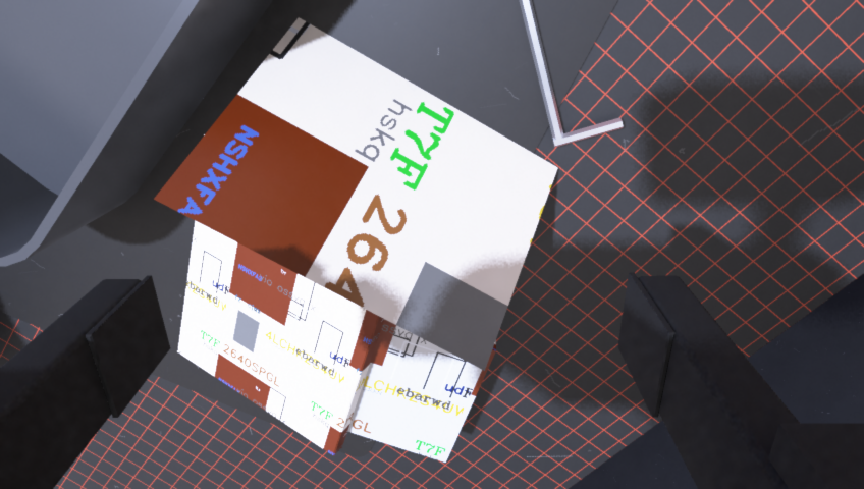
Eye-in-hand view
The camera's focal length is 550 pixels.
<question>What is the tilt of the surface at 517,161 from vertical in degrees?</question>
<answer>37</answer>
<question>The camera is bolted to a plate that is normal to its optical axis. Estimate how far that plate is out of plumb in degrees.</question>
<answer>65</answer>
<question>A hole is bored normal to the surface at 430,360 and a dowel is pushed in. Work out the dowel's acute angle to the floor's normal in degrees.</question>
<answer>0</answer>
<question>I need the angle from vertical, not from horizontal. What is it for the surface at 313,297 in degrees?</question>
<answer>70</answer>
